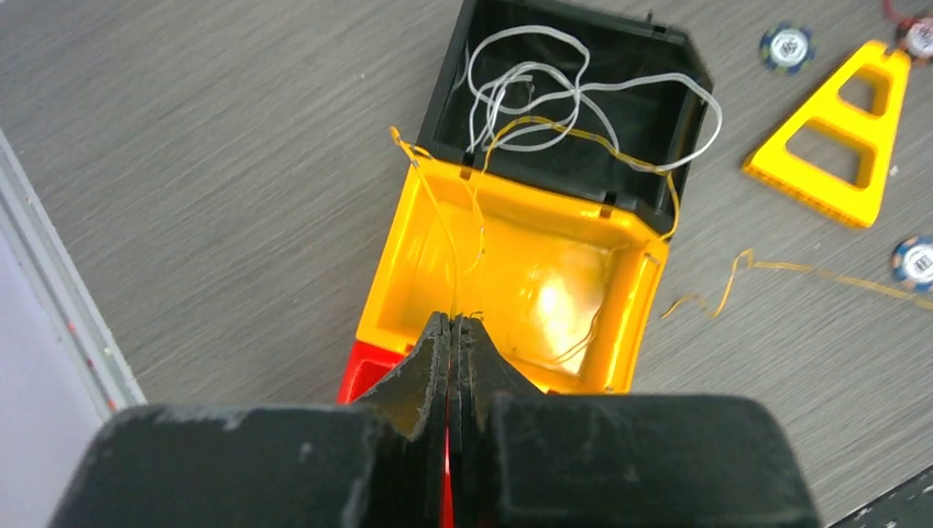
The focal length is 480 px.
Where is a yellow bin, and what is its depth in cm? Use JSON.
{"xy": [558, 285], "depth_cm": 35.8}
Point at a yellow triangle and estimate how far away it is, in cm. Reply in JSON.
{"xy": [863, 129], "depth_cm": 34.2}
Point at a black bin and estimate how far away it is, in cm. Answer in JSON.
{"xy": [639, 48], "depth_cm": 30.8}
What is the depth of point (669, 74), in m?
0.32
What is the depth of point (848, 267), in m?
0.35
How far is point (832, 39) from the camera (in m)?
0.36
